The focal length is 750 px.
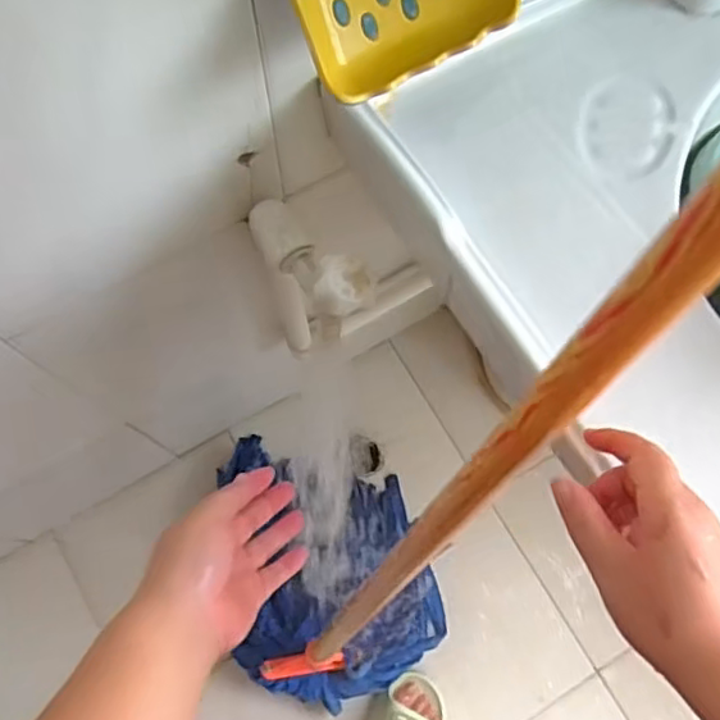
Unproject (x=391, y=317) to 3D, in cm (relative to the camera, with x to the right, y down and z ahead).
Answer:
(5.2, -7.2, 125.8)

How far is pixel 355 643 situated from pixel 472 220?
0.736 metres

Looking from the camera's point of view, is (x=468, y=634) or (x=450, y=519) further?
(x=468, y=634)

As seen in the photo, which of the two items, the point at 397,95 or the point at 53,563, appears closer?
the point at 397,95

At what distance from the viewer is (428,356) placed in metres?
1.266

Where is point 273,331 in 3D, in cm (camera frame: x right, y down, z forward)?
(-9.7, -3.2, 84.9)

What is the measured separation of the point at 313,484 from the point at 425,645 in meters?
0.471

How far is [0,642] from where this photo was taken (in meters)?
1.130

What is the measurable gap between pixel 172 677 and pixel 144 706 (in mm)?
28

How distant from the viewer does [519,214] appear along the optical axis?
0.516m

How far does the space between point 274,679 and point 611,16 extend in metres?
0.897

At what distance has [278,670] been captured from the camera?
3.399 ft

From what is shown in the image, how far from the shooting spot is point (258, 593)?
1.593 ft

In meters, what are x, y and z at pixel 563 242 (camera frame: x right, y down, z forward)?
(0.137, -0.079, 0.509)

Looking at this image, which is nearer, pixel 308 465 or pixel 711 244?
pixel 711 244

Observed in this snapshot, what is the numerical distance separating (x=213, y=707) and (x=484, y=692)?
1.314ft

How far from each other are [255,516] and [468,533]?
723 millimetres

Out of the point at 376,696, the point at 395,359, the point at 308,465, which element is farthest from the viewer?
the point at 395,359

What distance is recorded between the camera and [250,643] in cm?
105.6

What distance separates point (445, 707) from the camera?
112.1cm

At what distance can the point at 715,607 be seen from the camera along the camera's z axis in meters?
0.342

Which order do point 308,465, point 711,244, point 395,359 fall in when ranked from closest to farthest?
point 711,244 < point 308,465 < point 395,359

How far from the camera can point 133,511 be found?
1.194 meters
